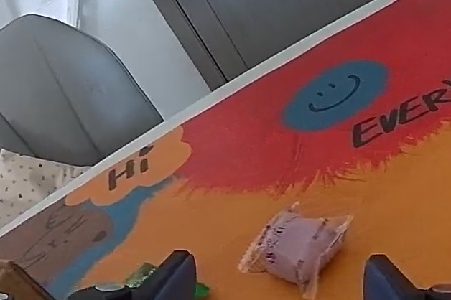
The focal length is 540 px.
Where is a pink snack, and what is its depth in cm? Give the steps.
Position in the image: (299, 243)
Endpoints: (262, 230), (332, 258)
Span in the image = √((332 − 262)² + (258 − 230)²) = 75 px
Physical span ≈ 4.2 cm
Distance from the camera = focal length × physical span ÷ span in the image = 540 × 4.2 ÷ 75 = 30.2 cm
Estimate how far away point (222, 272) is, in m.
0.34
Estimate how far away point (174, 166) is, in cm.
47.9
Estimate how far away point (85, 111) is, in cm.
97.6
